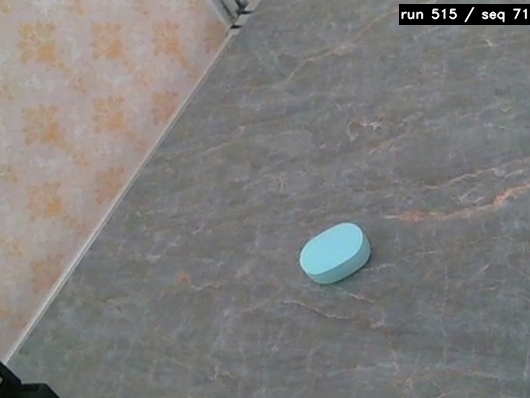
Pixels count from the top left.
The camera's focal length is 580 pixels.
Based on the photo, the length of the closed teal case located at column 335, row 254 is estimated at 6.2 cm.
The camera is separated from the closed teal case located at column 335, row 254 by 47.9 cm.
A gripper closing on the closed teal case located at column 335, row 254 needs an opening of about 4.3 cm.
